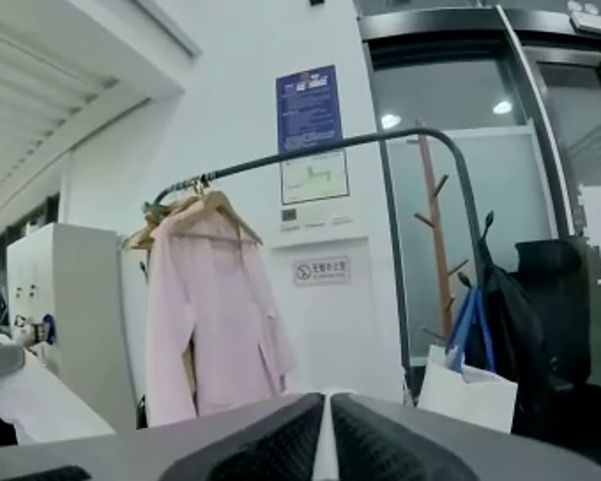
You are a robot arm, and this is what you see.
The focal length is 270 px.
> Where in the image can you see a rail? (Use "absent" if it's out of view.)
375,138
